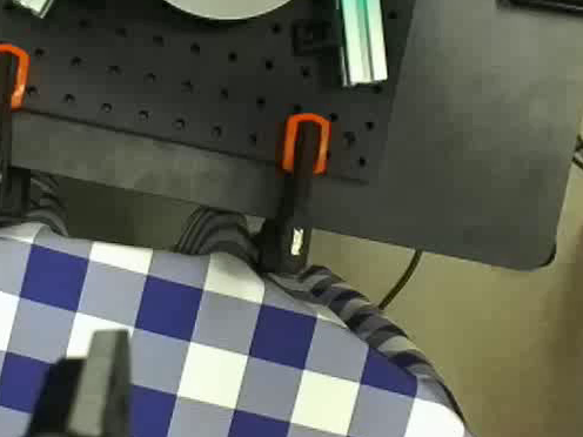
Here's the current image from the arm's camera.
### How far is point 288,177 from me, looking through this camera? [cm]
57.4 cm

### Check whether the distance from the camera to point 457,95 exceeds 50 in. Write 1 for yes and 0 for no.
0

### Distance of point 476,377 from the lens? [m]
1.391 m

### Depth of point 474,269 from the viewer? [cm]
138.7 cm

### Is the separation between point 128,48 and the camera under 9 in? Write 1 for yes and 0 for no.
0

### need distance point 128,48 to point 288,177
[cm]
13.5 cm

